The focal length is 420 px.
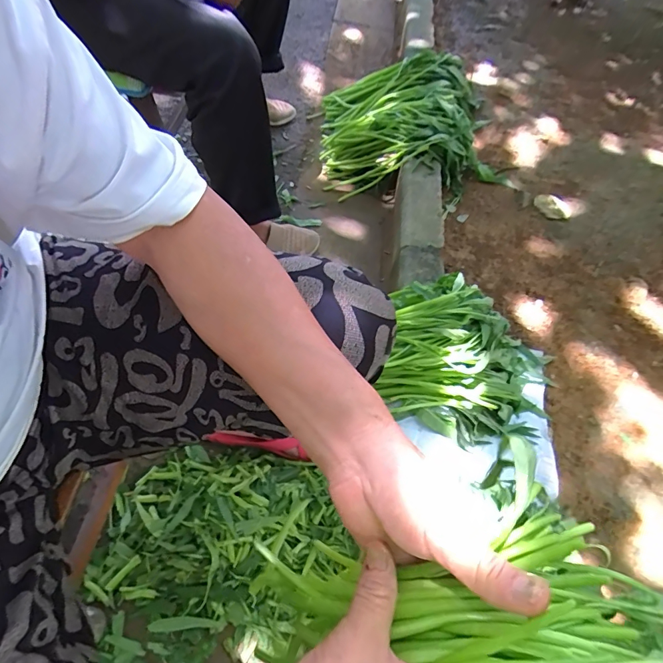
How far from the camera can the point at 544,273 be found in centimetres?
92.5

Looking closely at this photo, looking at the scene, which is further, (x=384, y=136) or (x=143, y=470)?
(x=384, y=136)

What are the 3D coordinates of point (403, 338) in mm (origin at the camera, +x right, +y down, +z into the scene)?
(106, 10, 620)

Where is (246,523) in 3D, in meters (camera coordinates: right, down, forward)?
(-0.126, 0.286, 0.620)

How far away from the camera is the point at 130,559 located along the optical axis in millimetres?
622

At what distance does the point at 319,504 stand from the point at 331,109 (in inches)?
40.04

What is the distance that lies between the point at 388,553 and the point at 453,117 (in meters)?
0.94

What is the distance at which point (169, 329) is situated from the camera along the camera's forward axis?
1.085 feet

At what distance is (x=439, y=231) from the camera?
2.827 ft

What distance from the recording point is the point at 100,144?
23.7 cm

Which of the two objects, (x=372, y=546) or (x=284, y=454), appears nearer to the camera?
(x=372, y=546)

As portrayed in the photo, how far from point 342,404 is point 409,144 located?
2.794 feet

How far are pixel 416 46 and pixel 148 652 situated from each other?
147.7 centimetres

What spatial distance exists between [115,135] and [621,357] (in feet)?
3.03

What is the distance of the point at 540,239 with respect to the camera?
0.97 metres

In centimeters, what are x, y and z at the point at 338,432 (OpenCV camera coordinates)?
(0.4, 6.1, 25.0)

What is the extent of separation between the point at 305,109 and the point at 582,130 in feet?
2.57

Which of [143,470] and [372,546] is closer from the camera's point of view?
[372,546]

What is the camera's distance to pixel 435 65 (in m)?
1.01

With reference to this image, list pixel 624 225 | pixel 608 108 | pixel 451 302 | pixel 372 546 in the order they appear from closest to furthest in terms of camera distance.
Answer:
pixel 372 546, pixel 451 302, pixel 624 225, pixel 608 108

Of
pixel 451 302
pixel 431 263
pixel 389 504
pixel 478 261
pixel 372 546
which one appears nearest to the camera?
pixel 389 504

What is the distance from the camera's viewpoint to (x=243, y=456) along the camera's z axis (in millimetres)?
720

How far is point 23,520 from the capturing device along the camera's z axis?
351mm
